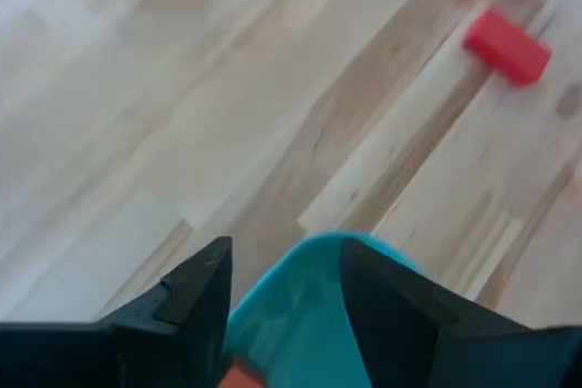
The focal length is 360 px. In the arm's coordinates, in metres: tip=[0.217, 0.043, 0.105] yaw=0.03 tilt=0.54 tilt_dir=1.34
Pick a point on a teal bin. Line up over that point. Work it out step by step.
Teal bin: pixel (290, 334)
Going straight down, the gripper lands at: (246, 256)
Offset right in the picture ≈ 0.028 m
Offset up in the picture ≈ -0.048 m
Picture right, in the arm's axes = (cos(yaw), sin(yaw)) = (cos(0.03), sin(0.03)) = (1.000, 0.030)
Picture up, in the arm's axes = (-sin(yaw), cos(yaw)) = (-0.030, 1.000)
Move = offset right × picture right + offset up × picture up = 0.028 × (1.000, 0.030) + (-0.048) × (-0.030, 1.000) = (0.029, -0.047) m
Target = tip + move = (0.217, 0.043) + (0.029, -0.047) = (0.246, -0.004) m
Length of the move = √(0.029² + (-0.047)²) = 0.055 m
Lined up before the move (within 0.02 m)? 0.055 ≥ 0.02, so no
